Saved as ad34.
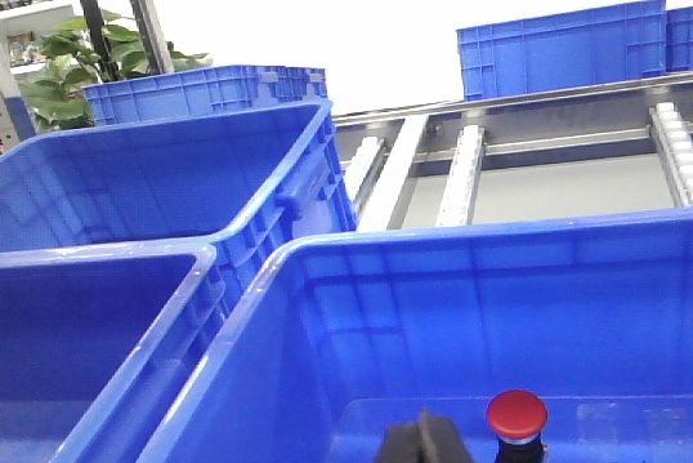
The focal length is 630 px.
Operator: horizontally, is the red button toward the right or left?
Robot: Right
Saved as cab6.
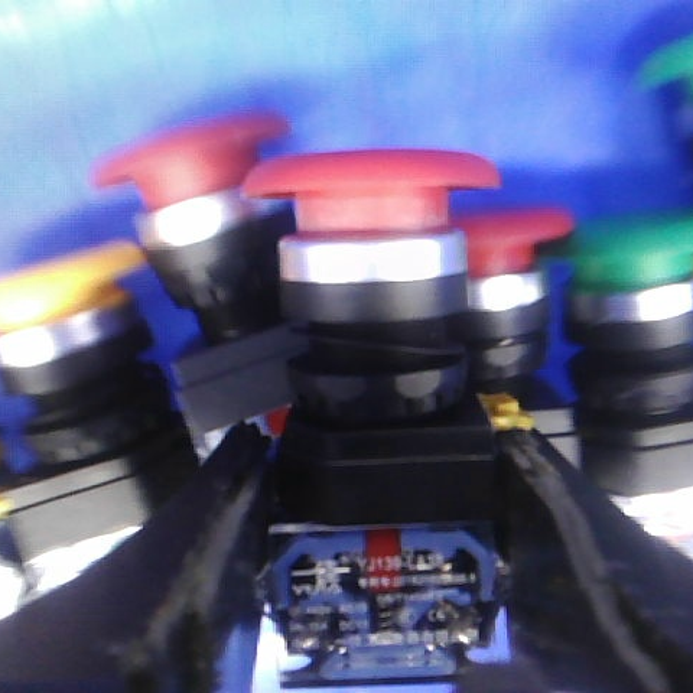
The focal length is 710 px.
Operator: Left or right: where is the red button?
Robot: Left
